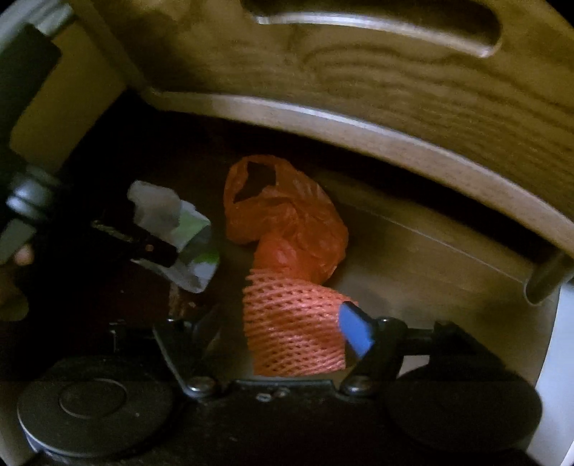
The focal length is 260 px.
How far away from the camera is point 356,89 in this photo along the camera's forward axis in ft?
0.46

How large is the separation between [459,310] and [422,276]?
0.06 metres

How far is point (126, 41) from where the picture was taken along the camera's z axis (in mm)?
170

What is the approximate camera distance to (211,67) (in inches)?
6.94

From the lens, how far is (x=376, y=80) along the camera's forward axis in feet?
0.41

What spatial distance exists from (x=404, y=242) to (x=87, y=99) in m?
0.39

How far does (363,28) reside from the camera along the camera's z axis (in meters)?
0.10

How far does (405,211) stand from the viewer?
0.29 m

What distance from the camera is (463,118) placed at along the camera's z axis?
0.11 meters

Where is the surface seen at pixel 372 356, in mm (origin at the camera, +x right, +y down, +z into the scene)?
(27, 33, 69)

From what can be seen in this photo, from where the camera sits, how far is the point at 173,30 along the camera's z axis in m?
0.14

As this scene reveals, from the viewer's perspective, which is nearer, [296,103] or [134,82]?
[296,103]

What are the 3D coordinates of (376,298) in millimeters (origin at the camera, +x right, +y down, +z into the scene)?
(101, 59, 262)

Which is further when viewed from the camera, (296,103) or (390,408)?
(296,103)

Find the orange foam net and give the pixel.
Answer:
[291,330]

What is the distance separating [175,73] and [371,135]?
18.5 cm

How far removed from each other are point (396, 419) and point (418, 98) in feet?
0.50

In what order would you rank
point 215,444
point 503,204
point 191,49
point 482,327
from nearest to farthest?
point 215,444
point 503,204
point 191,49
point 482,327
